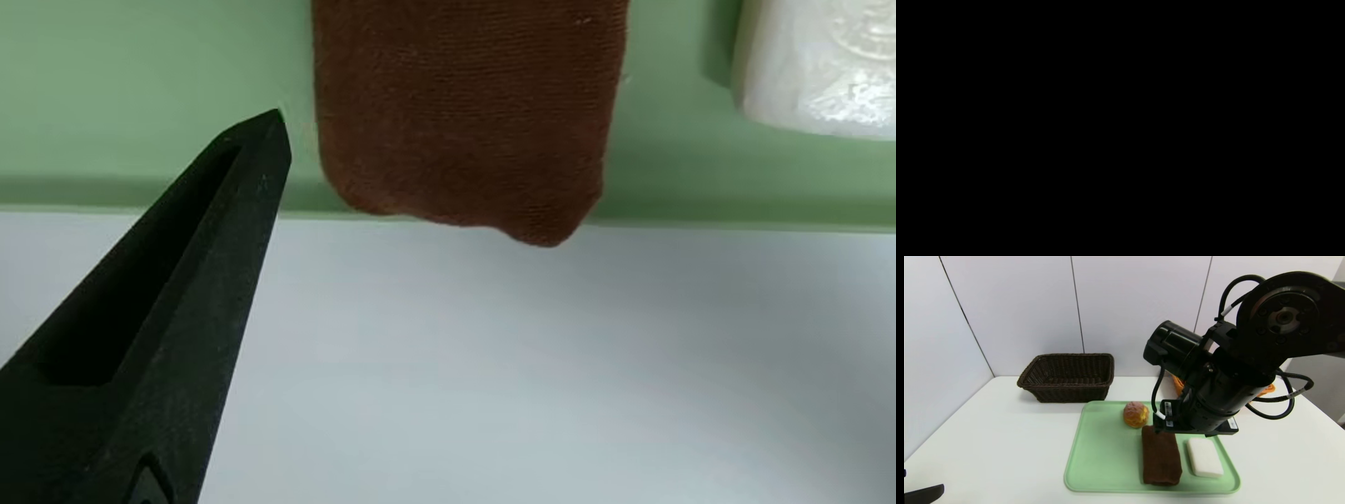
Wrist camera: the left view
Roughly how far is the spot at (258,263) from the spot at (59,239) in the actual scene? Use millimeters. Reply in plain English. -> The actual distance between the spot at (258,263) and the spot at (59,239) is close to 201 mm.
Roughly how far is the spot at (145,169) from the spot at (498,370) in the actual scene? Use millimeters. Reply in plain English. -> The actual distance between the spot at (145,169) and the spot at (498,370) is close to 130 mm.
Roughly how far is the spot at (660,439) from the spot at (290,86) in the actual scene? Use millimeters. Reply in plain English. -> The actual distance between the spot at (660,439) and the spot at (290,86) is close to 172 mm.
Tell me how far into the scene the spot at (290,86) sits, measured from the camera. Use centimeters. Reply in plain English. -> Looking through the camera, the spot at (290,86) is about 24.3 cm away.
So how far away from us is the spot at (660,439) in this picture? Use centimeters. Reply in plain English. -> Relative to the camera, the spot at (660,439) sits at a depth of 28.5 cm.
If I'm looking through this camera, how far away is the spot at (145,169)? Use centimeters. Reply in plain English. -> Seen from the camera, the spot at (145,169) lies at a depth of 26.2 cm.
